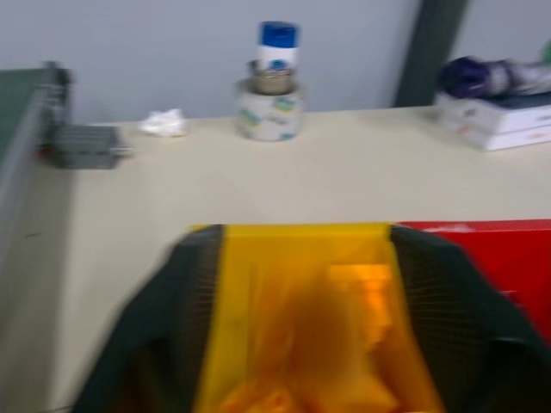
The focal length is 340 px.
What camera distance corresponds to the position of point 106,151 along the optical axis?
37.3 cm

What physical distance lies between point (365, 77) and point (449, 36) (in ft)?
0.68

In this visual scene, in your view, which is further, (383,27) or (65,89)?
(383,27)

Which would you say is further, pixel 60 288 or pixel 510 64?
pixel 510 64

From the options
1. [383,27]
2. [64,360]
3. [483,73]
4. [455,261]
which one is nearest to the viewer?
[455,261]

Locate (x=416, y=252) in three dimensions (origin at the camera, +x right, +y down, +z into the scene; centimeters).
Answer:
(3.5, 1.1, 8.6)

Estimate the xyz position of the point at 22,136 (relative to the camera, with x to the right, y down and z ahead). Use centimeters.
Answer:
(-21.5, -6.1, 28.8)

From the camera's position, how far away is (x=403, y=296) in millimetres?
93

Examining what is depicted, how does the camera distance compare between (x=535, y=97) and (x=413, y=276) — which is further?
(x=535, y=97)

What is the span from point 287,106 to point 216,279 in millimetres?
375

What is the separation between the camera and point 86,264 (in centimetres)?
26.4

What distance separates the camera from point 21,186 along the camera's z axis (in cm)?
25.5

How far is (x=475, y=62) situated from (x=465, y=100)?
0.176 ft

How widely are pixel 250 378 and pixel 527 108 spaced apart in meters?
0.49

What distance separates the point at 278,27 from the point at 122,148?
0.770 ft

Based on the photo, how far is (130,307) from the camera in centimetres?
6.7

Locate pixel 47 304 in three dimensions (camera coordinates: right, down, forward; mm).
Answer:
(-157, 67, 233)

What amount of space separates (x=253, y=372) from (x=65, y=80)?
463 millimetres

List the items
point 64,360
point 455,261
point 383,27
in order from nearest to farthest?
point 455,261 → point 64,360 → point 383,27

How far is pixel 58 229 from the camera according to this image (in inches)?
11.61

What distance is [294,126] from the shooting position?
0.46 meters

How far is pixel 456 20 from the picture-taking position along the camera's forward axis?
76.7 centimetres

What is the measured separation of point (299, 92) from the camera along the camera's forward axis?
1.460 feet
